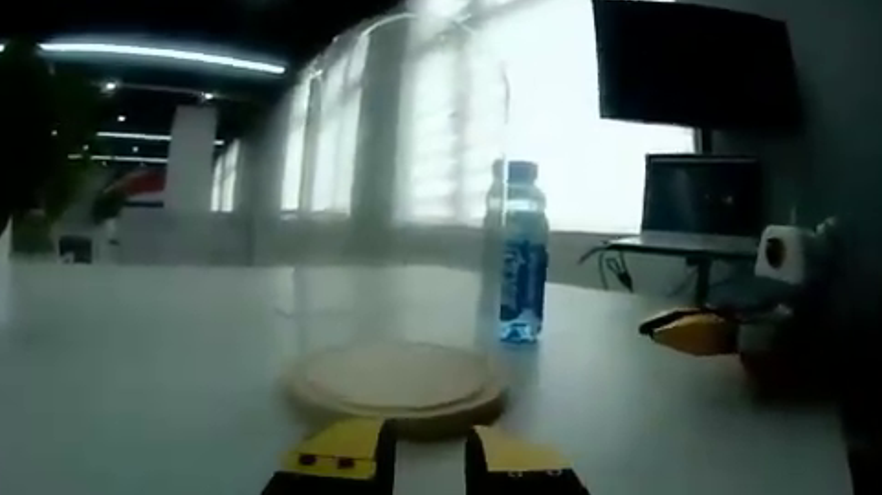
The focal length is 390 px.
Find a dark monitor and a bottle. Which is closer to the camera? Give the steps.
Dark monitor: at (697, 193), depth: about 93.3 cm
Bottle: at (525, 224), depth: about 44.2 cm
Depths: 44.2 < 93.3
Answer: bottle
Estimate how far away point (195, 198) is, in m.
4.012
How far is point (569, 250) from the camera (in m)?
1.569
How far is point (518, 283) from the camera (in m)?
0.445
